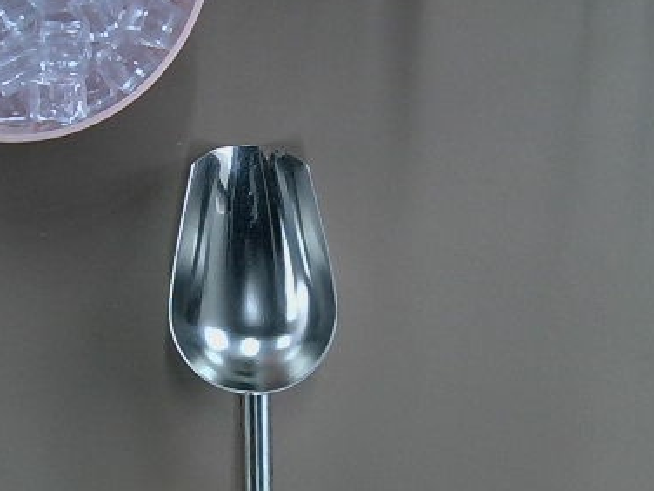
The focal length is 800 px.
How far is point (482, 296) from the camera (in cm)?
51.1
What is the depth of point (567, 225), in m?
0.508
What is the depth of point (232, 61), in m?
0.483
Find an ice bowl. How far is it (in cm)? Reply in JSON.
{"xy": [93, 40], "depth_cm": 41.3}
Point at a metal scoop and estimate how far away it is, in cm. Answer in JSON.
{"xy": [251, 302], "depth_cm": 46.9}
